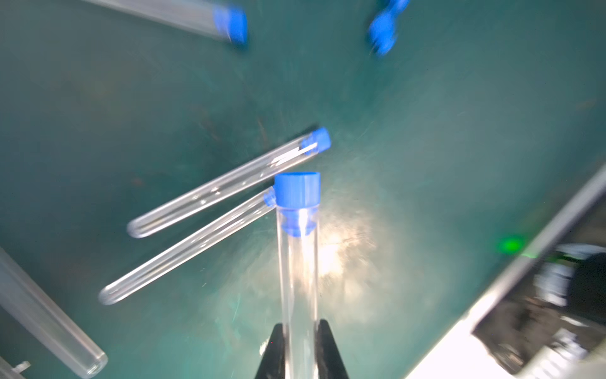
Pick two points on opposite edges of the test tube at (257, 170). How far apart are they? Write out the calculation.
True size: about 17.0 cm
Endpoints: (129, 234), (328, 136)
Size in pixels = sqrt((328 - 129)^2 + (234 - 136)^2) = 222 px
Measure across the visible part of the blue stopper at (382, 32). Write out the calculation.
True size: about 2.1 cm
Endpoints: (368, 35), (395, 31)
Size in pixels = sqrt((395 - 368)^2 + (35 - 31)^2) = 27 px
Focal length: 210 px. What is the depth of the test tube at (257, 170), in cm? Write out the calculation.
Depth = focal length * true size / size in pixels = 210 * 17.0 / 222 = 16.1 cm
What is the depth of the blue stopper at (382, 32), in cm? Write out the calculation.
Depth = focal length * true size / size in pixels = 210 * 2.1 / 27 = 16.3 cm
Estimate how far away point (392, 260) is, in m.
0.19
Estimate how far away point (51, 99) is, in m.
0.15
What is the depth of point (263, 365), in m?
0.07
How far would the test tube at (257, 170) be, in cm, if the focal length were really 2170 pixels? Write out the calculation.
Depth = focal length * true size / size in pixels = 2170 * 17.0 / 222 = 166.2 cm
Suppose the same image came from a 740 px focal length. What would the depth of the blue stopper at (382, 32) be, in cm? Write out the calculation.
Depth = focal length * true size / size in pixels = 740 * 2.1 / 27 = 57.6 cm
